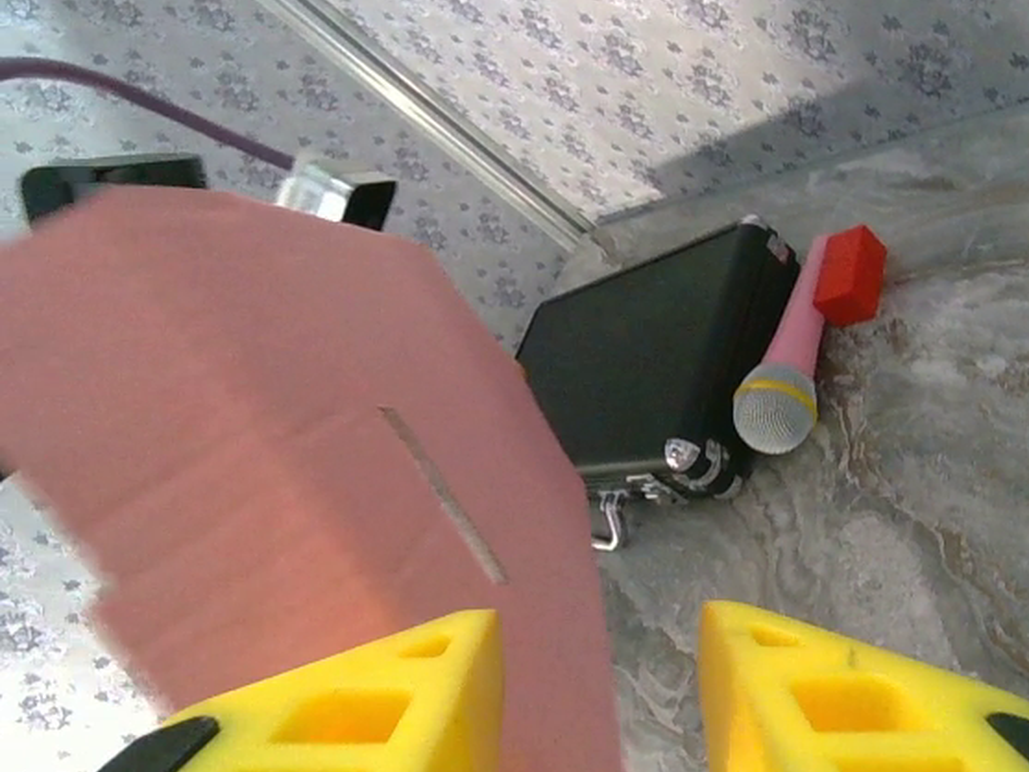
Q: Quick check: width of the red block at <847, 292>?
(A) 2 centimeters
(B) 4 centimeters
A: (B)
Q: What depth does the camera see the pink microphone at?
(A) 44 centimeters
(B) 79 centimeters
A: (A)
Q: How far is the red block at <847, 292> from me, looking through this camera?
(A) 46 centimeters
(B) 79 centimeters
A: (A)
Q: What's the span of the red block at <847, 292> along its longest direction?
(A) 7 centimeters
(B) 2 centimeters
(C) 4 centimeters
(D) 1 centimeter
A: (A)
